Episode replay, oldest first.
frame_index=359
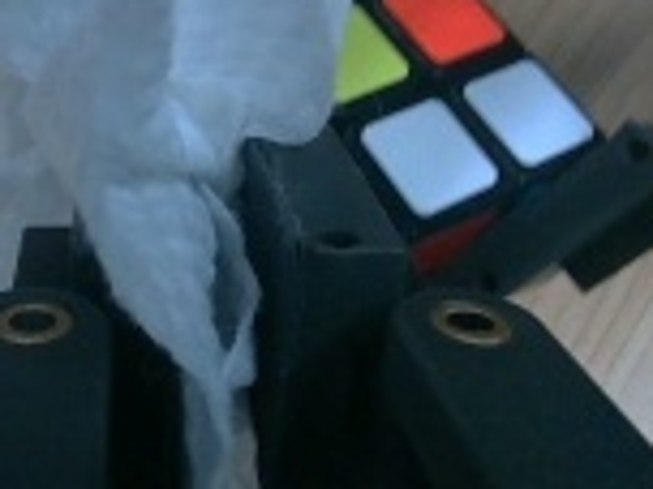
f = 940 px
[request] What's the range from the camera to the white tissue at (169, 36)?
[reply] 8.0 cm
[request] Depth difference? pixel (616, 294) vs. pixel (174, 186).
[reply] 14.7 cm
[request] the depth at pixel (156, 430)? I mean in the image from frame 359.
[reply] 8.1 cm
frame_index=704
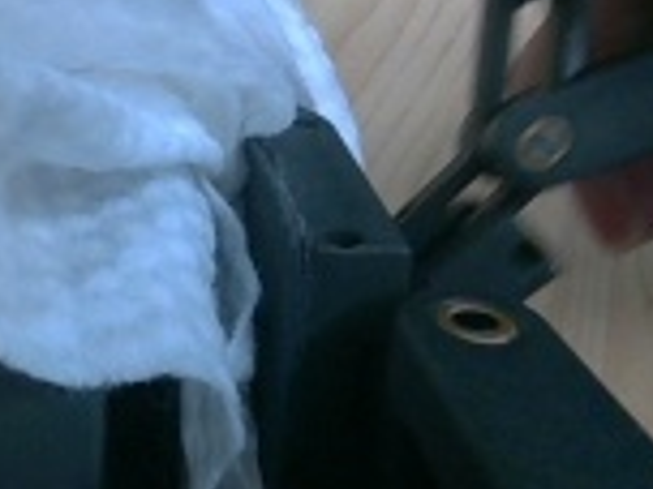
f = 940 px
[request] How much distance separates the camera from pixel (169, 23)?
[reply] 8.4 cm
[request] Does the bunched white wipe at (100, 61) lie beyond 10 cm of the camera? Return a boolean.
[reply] False
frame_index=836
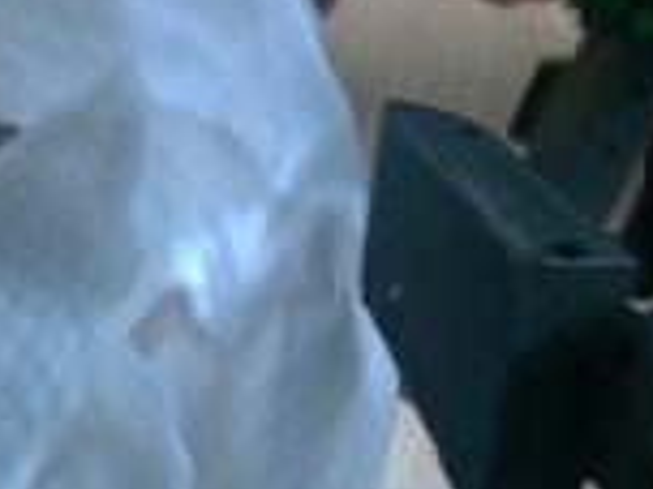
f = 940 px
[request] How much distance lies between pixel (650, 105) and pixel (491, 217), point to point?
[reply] 8.4 cm
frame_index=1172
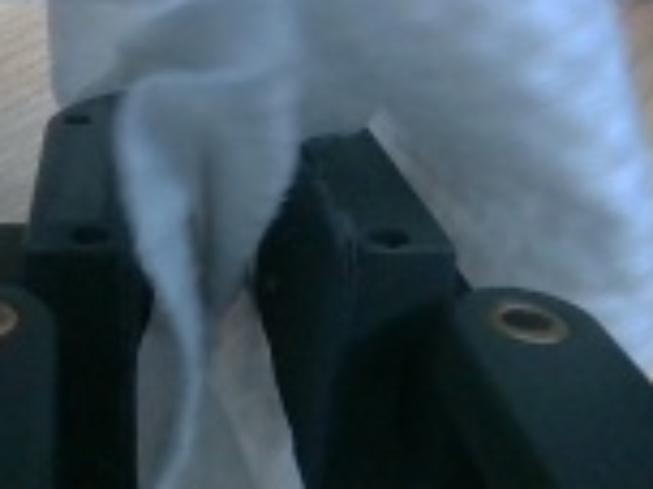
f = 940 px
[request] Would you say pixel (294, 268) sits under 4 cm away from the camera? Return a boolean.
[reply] False
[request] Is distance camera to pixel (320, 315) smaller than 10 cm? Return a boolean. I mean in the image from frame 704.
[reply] True
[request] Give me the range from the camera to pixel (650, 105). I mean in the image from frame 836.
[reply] 15.6 cm
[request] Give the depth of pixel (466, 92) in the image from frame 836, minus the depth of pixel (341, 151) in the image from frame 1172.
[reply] 24.5 cm
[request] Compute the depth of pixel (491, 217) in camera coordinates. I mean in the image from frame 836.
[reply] 8.2 cm
